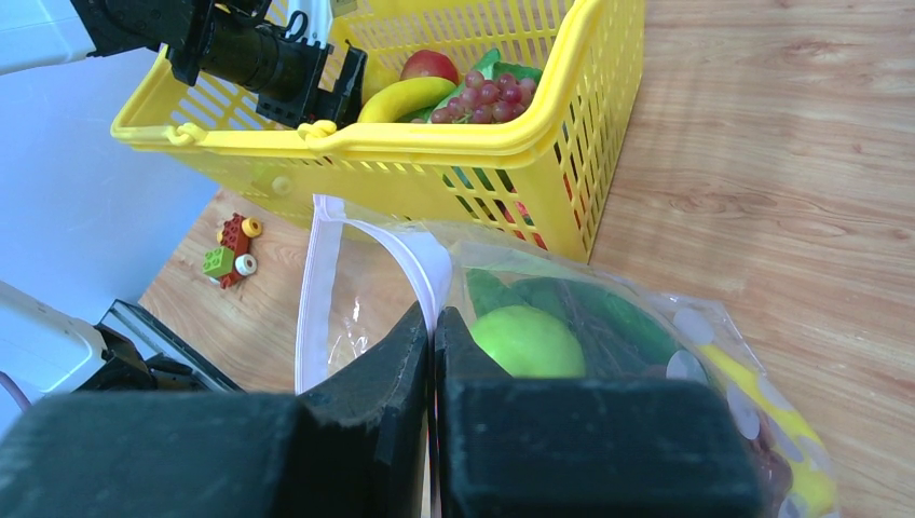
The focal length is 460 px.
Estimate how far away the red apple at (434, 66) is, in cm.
55.9
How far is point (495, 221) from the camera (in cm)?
33.3
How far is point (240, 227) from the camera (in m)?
0.647
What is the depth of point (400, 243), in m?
0.138
